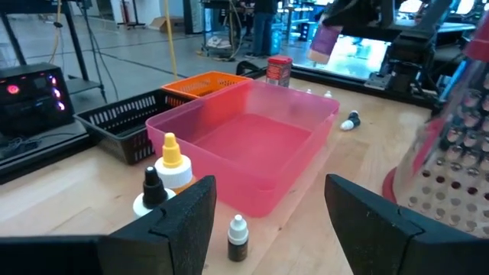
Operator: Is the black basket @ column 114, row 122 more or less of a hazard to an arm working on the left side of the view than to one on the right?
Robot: More.
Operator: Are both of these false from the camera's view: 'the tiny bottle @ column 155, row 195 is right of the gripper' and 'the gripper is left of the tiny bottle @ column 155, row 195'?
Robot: Yes.
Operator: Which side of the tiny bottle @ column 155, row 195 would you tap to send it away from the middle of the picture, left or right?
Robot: Right.
